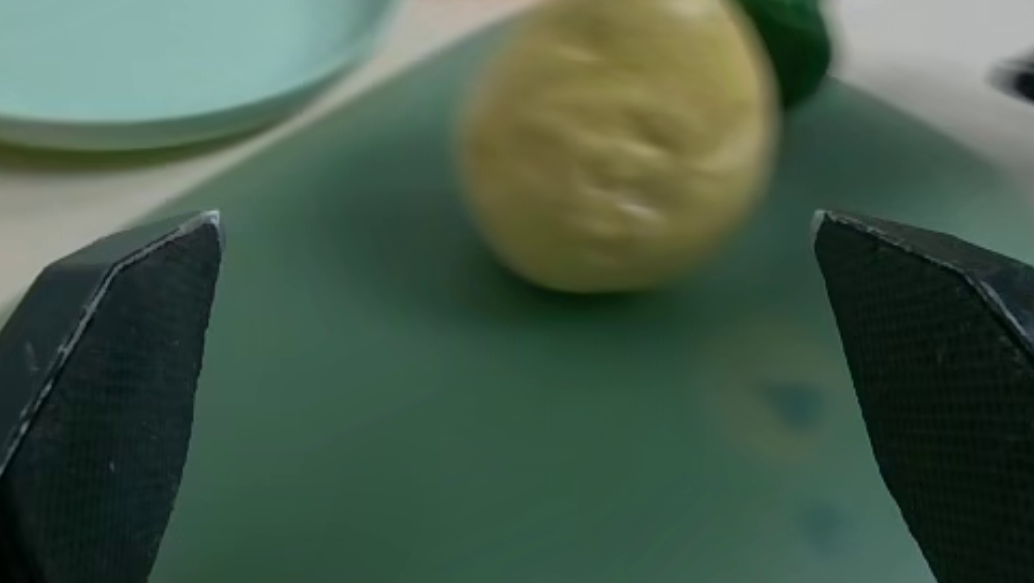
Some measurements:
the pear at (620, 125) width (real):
3.0 in.
